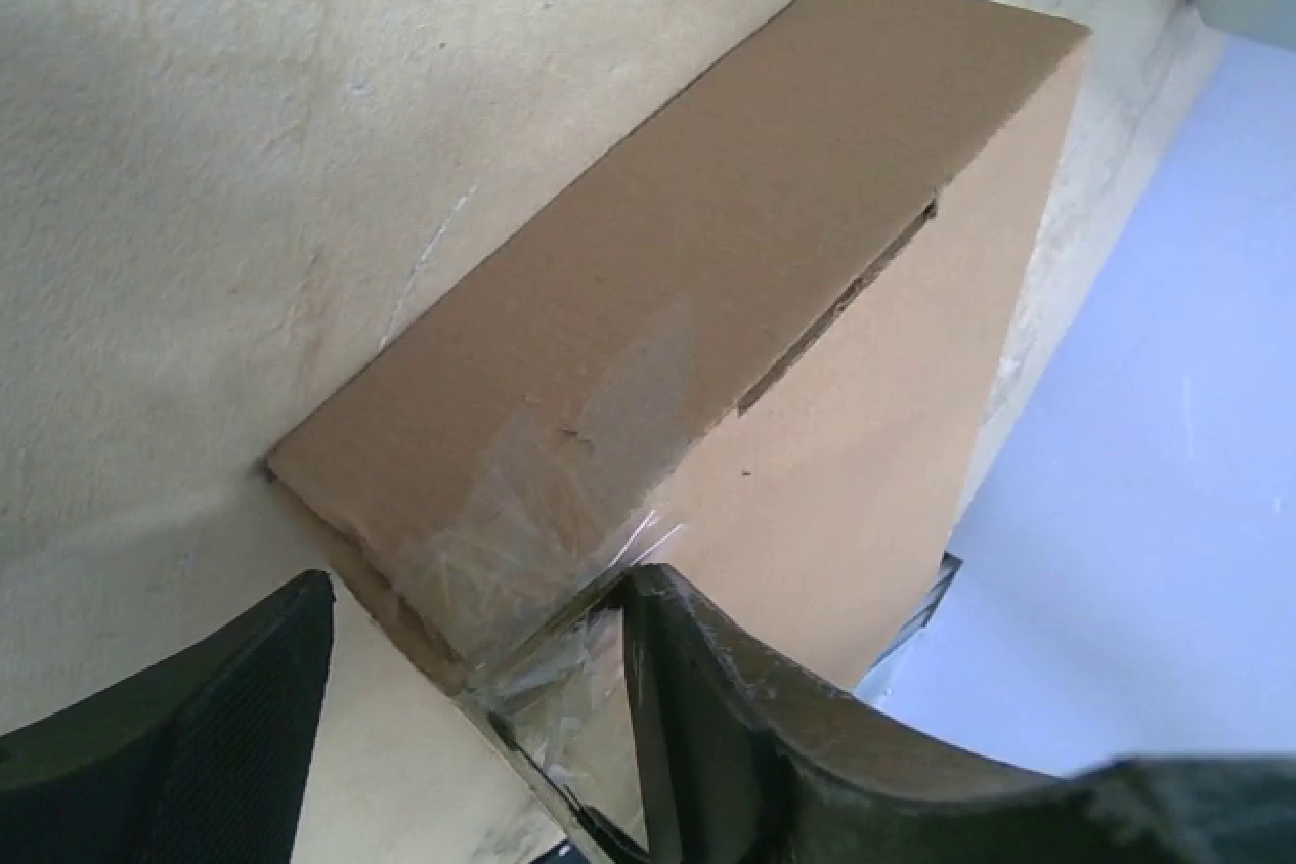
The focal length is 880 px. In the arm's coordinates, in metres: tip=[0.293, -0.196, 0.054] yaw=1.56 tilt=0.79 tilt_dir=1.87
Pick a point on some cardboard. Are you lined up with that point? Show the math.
Cardboard: pixel (705, 361)
Going straight down, the gripper lands at: (488, 575)
Gap right in the image ≈ 0.041 m
Gap up in the image ≈ 0.029 m
Image right, in the arm's axes = (cos(yaw), sin(yaw)) = (cos(1.56), sin(1.56)) = (0.011, 1.000)
Image up, in the arm's axes = (-sin(yaw), cos(yaw)) = (-1.000, 0.011)
Move = gap right · image right + gap up · image up = 0.041 · (0.011, 1.000) + 0.029 · (-1.000, 0.011) = (-0.029, 0.041) m
Goal = tip + move = (0.293, -0.196) + (-0.029, 0.041) = (0.264, -0.155) m
Distance to move = √((-0.029)² + 0.041²) = 0.050 m
Lined up (within 0.02 m)? 0.050 ≥ 0.02, so no
